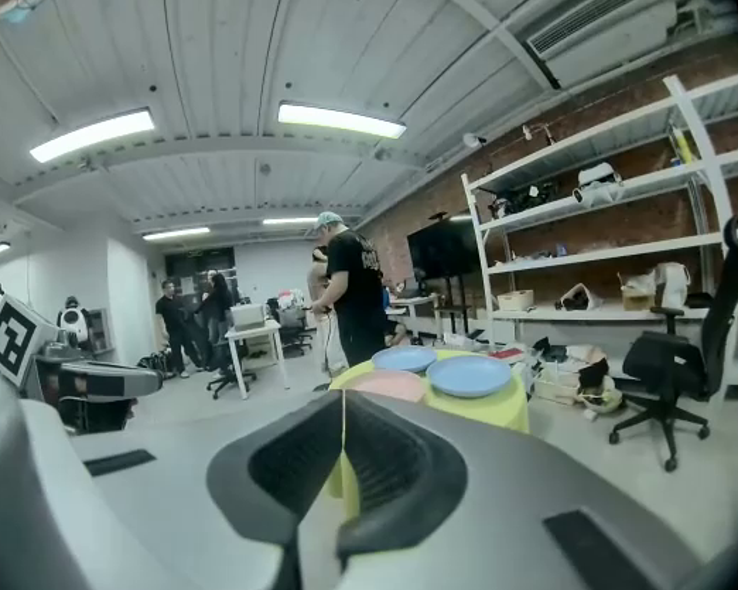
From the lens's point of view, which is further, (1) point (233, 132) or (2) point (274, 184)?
(2) point (274, 184)

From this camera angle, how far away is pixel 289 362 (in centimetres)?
313.0

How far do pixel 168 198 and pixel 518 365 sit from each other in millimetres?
4428

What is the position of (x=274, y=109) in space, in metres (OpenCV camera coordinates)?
(-0.852, -1.761, 1.494)

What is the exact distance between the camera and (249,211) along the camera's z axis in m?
3.413

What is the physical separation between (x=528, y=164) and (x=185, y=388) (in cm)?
455.5

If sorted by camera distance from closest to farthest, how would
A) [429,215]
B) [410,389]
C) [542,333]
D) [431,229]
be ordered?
[410,389] < [542,333] < [431,229] < [429,215]

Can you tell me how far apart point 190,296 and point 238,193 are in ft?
9.931

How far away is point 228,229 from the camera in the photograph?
146.91 inches

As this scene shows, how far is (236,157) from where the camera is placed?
6.589 ft

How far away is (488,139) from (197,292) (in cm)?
613.4

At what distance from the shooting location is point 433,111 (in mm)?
1897

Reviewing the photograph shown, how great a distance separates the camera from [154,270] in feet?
10.908

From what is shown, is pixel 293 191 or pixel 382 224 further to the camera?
pixel 382 224

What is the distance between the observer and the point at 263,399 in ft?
6.546

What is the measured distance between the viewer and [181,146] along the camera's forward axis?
1356mm

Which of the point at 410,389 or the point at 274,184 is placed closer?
the point at 410,389

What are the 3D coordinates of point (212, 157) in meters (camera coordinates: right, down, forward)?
(-1.817, -1.632, 1.847)

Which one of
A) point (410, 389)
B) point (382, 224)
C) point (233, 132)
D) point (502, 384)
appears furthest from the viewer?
point (382, 224)

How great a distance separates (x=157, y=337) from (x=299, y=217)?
3.813 m

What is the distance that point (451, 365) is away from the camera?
2.240ft

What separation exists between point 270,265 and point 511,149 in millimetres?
4952

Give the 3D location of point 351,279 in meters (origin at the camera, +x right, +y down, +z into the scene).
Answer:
(-0.103, -0.090, 1.232)
